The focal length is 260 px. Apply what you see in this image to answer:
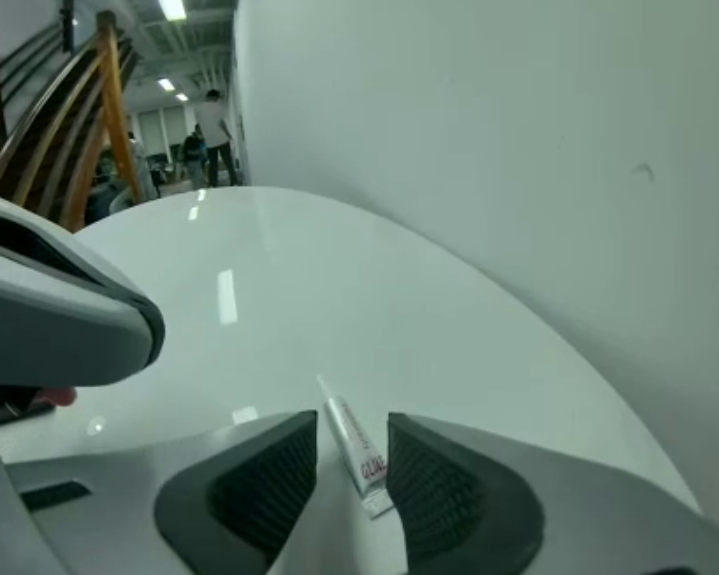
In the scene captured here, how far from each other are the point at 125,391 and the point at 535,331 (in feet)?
0.96

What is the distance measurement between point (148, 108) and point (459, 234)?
5.68m

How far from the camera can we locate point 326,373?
157 millimetres

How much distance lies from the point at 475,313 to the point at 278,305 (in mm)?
159

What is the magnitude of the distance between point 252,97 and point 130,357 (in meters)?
2.00

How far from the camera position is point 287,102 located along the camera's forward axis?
753 millimetres

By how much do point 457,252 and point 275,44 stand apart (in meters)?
1.08

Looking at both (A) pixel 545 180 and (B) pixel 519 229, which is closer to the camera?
(A) pixel 545 180

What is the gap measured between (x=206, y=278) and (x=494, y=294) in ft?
0.91

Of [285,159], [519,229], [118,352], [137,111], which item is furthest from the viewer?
[137,111]

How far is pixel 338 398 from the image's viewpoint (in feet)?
0.45

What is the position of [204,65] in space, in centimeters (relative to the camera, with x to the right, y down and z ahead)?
(-256.6, -369.8, 326.5)

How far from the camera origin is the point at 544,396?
135mm

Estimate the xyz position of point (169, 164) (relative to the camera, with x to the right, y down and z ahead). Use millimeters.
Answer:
(-3246, -2110, 3730)

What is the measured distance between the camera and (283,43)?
2.193ft

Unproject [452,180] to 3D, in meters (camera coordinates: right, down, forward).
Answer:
(0.096, -0.110, 0.255)

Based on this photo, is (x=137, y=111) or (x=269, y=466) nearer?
(x=269, y=466)

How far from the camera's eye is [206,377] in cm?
15.1

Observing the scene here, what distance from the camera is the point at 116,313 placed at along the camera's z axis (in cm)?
6.0

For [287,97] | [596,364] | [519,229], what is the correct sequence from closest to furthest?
[596,364] < [519,229] < [287,97]

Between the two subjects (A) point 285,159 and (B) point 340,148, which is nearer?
(B) point 340,148

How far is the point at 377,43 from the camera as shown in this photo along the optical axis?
0.947 feet

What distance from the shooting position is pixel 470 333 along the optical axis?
0.600 feet
